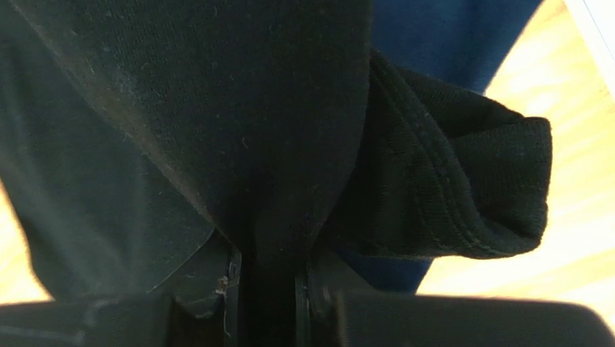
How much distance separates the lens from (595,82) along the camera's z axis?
0.794 ft

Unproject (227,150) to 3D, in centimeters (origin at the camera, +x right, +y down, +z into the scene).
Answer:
(-1.7, -0.5, 9.1)

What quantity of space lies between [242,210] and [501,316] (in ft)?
0.23

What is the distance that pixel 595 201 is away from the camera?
0.871ft

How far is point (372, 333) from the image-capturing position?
0.03m

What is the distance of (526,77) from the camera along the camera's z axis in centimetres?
24.5

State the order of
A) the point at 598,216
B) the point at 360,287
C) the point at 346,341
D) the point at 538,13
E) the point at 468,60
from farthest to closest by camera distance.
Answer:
the point at 598,216 > the point at 538,13 > the point at 468,60 > the point at 360,287 > the point at 346,341

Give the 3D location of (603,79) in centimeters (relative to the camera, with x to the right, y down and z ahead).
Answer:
(15.7, -5.0, 24.1)

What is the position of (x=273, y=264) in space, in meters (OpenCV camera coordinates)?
(-0.008, 0.021, 0.099)

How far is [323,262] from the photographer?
0.10 meters

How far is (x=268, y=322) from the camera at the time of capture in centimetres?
9.2

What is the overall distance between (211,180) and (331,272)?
1.26 inches

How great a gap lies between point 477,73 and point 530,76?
0.10 meters

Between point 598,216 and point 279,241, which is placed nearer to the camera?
point 279,241

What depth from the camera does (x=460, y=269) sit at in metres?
0.29

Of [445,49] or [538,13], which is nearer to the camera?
[445,49]

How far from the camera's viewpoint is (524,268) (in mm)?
286

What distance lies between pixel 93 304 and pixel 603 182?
295 millimetres

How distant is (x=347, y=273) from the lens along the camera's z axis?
3.53 inches

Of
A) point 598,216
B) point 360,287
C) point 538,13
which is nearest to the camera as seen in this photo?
point 360,287

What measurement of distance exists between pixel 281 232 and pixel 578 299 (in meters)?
0.27

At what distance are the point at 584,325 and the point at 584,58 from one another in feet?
0.82

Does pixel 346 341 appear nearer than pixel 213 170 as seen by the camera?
Yes
